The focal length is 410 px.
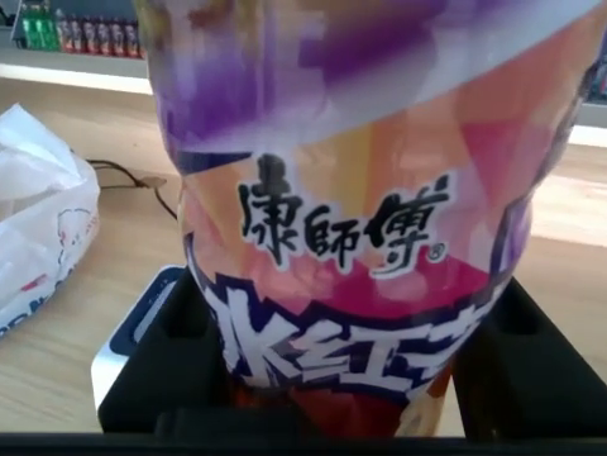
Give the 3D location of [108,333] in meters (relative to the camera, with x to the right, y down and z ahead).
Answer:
(-0.174, 0.095, 0.371)

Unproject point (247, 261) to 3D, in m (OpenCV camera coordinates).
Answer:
(-0.009, 0.005, 0.065)

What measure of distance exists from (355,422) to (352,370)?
15 mm

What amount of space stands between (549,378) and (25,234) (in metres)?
0.417

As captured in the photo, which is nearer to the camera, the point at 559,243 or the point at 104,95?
the point at 559,243

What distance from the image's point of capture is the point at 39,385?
320mm

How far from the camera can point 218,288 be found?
0.235 ft

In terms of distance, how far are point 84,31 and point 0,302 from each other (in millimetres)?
2066

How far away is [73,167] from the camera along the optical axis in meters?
0.459

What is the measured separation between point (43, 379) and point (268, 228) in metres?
0.351

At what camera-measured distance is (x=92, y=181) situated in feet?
1.518

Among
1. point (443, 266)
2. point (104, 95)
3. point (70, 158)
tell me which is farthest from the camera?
point (104, 95)

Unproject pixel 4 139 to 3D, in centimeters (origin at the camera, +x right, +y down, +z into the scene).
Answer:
(-32.9, -9.7, 45.7)

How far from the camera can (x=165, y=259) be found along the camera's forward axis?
0.476m

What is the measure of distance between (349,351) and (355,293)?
0.042 feet

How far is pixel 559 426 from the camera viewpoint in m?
0.065

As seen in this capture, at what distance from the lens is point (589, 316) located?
419 millimetres

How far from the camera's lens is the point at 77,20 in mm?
1956

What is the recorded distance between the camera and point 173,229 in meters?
0.534

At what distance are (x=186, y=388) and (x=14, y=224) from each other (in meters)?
0.374

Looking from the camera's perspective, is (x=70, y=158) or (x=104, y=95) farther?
(x=104, y=95)

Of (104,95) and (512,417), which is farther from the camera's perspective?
(104,95)

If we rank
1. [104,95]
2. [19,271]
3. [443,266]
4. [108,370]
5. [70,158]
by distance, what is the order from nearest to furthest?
[443,266]
[108,370]
[19,271]
[70,158]
[104,95]
